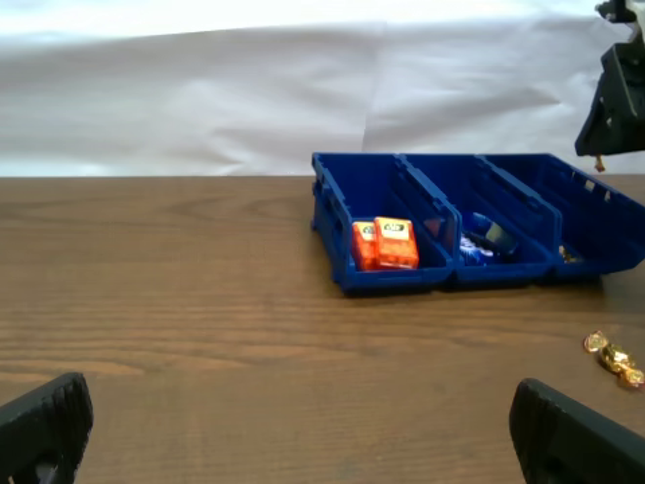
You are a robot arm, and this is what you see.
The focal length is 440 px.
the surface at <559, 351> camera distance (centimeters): 36.7
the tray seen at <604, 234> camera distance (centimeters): 46.3
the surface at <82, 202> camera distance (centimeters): 50.5
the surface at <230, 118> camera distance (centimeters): 56.0
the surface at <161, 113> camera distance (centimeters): 54.0
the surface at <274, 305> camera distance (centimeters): 38.0
